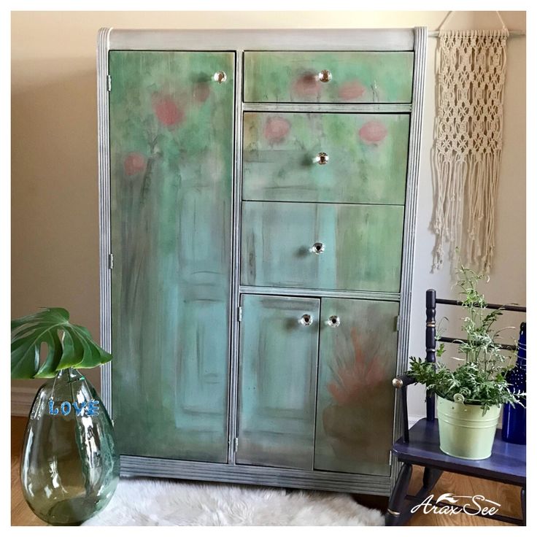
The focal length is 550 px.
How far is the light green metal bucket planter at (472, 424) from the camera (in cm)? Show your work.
Opposite edges: (436, 414), (500, 414)
Real size ≈ 17.9 cm
Size in the image = 500 - 436 = 64 px
Distance from the camera = focal length * real size / size in the image = 550 * 17.9 / 64 = 153.8 cm
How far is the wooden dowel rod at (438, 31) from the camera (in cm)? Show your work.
Opposite edges: (428, 33), (525, 33)
Real size ≈ 35.1 cm
Size in the image = 525 - 428 = 97 px
Distance from the camera = focal length * real size / size in the image = 550 * 35.1 / 97 = 199.0 cm
